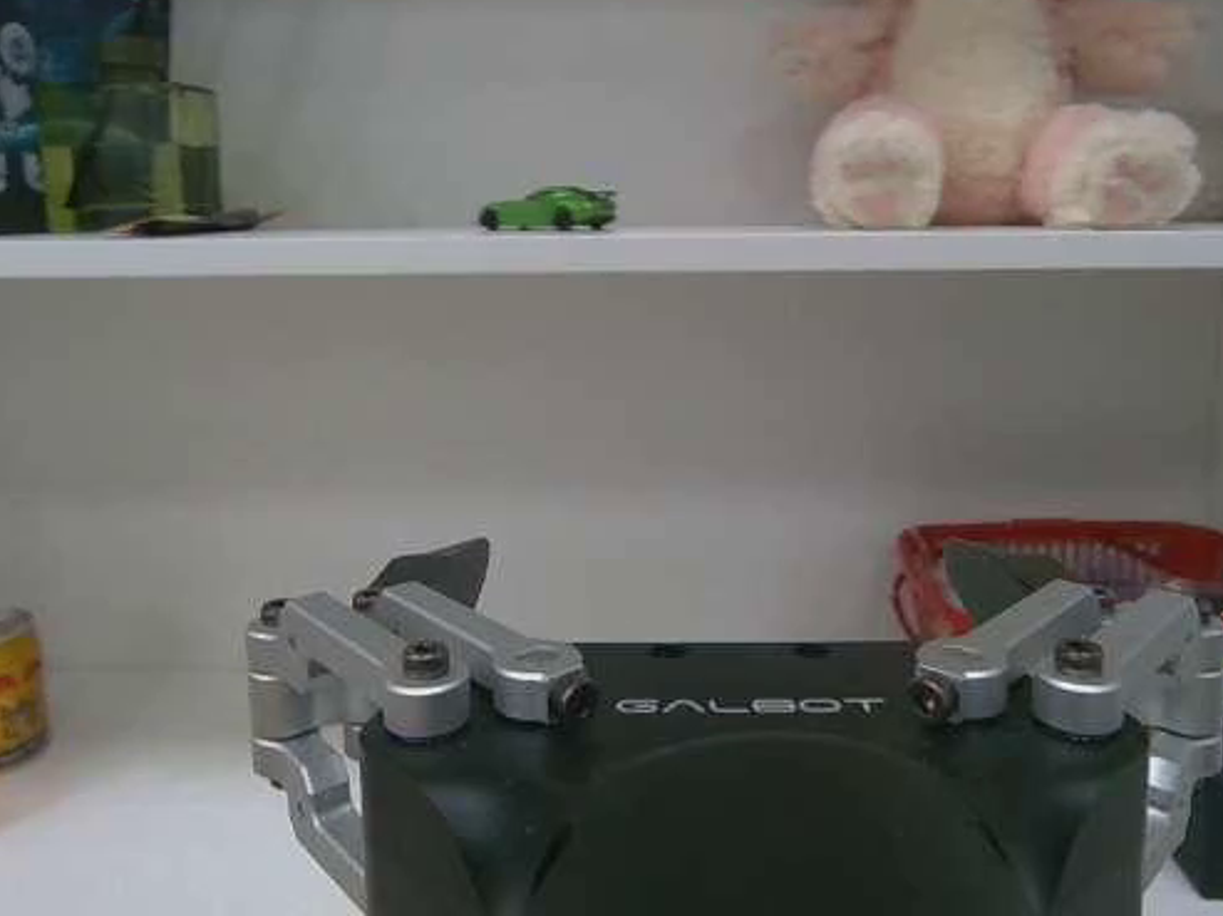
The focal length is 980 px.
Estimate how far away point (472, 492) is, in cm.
74.1
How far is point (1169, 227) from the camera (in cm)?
50.9
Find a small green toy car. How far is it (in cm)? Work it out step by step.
Pixel: (547, 209)
Opposite edges: (484, 208), (616, 208)
Apparent size = 616 - 484 = 132 px
Actual size ~ 7.6 cm
Depth = focal length * actual size / apparent size = 980 * 7.6 / 132 = 56.4 cm
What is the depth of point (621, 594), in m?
0.754
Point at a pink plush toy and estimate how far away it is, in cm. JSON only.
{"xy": [983, 35], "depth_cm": 57.2}
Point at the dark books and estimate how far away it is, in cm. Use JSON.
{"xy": [21, 1], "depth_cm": 56.1}
